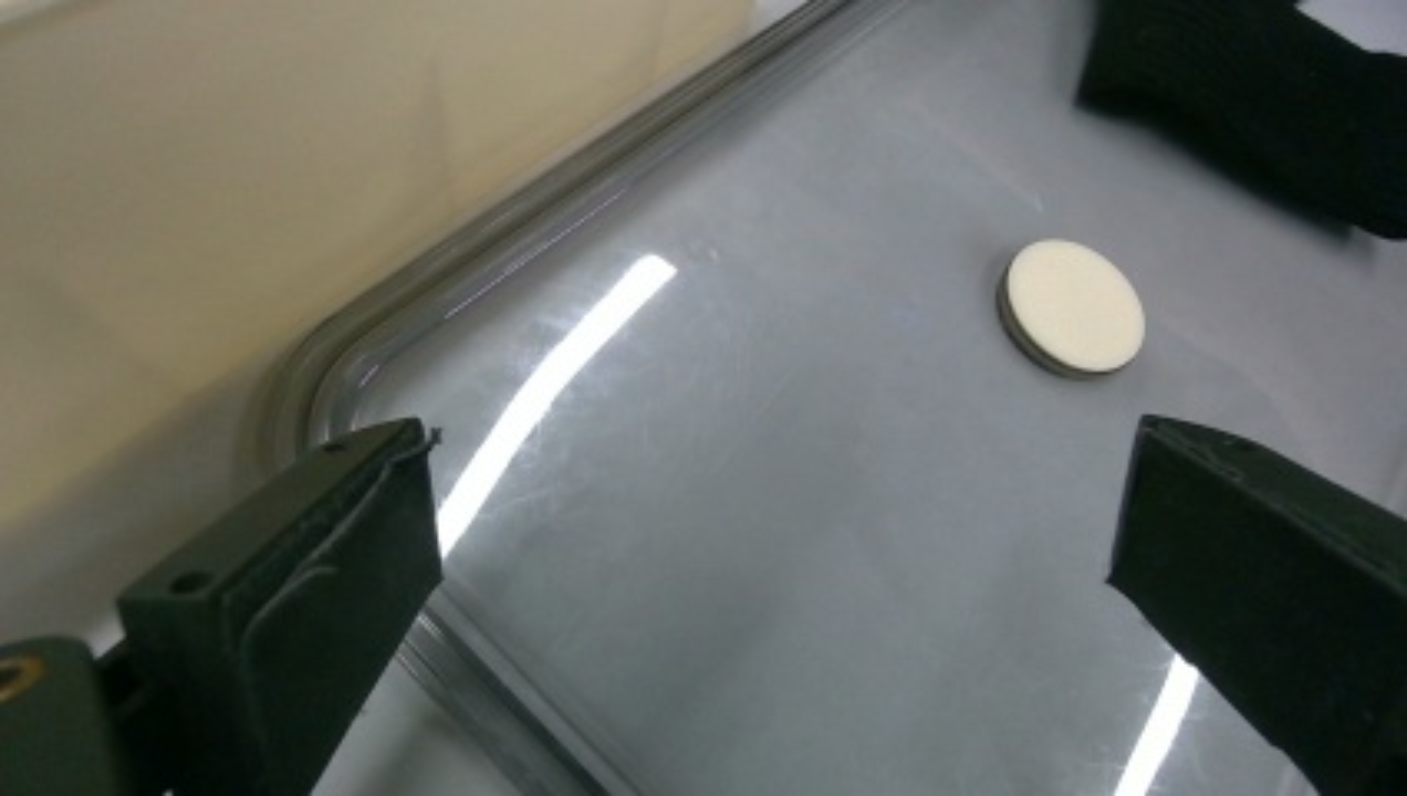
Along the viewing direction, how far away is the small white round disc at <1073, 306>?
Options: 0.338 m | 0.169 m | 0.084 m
0.169 m
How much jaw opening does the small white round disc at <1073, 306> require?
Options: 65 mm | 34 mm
34 mm
